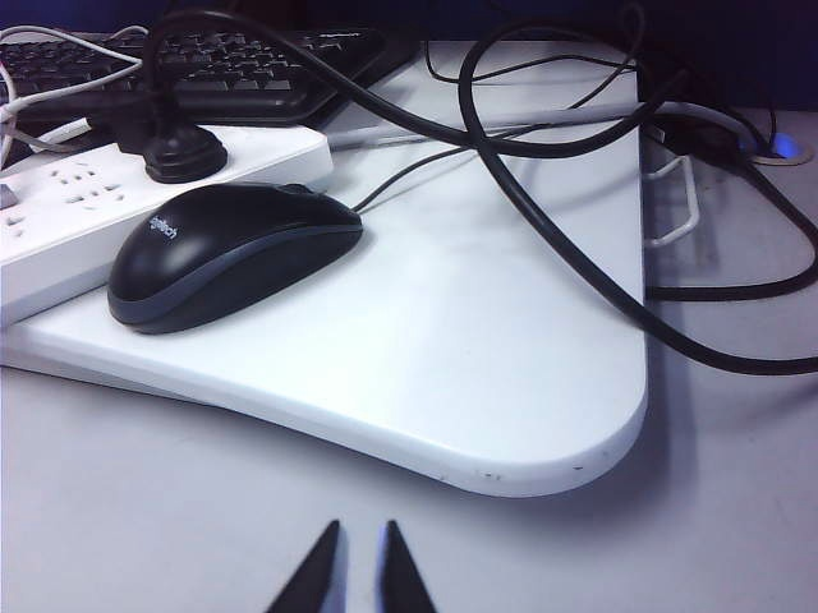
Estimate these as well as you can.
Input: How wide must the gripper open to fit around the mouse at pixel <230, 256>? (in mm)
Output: 56 mm.
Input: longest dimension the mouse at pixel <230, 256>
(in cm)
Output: 10.0 cm.
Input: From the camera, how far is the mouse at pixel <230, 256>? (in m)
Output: 0.227 m.
